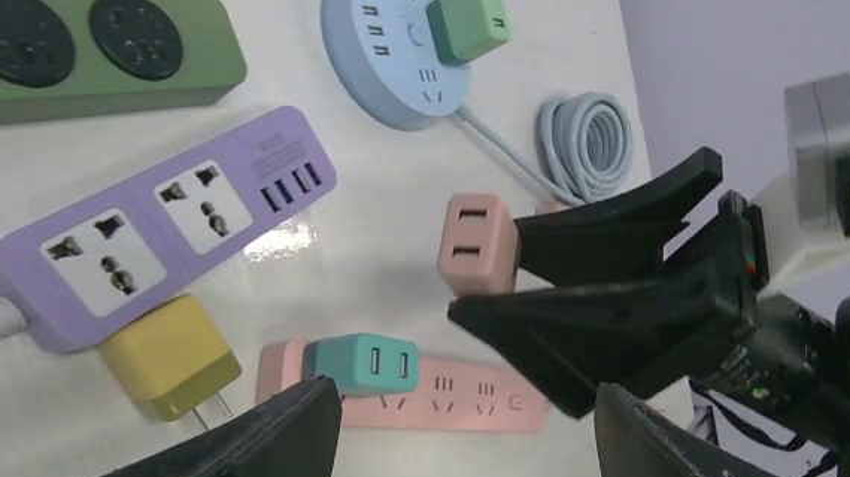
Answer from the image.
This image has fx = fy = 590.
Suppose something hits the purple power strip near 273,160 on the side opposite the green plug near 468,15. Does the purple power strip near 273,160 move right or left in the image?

right

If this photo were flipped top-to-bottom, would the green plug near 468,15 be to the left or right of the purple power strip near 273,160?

right

